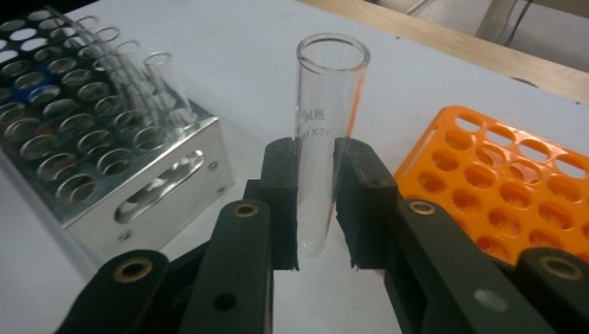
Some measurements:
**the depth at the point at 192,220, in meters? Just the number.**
0.226

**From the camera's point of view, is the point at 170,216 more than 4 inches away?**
Yes.

